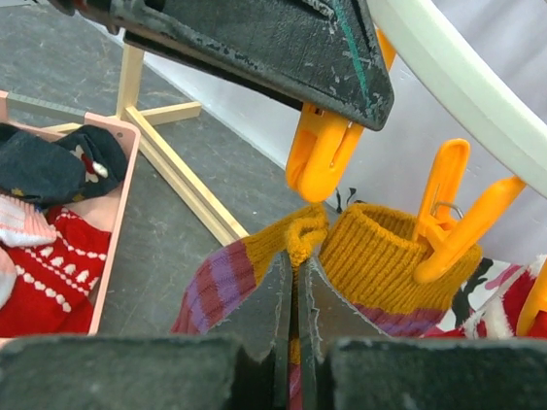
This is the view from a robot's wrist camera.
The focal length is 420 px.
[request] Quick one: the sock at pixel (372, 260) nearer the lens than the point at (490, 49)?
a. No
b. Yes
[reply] b
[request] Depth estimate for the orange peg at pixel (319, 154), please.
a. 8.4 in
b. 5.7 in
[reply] b
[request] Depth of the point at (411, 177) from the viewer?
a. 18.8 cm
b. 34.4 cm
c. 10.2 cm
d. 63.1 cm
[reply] d
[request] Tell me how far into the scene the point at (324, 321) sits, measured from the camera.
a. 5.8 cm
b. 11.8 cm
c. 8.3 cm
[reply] c
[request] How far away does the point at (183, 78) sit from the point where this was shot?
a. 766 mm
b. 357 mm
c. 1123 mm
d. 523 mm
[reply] a
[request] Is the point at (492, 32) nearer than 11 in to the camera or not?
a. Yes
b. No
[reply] b
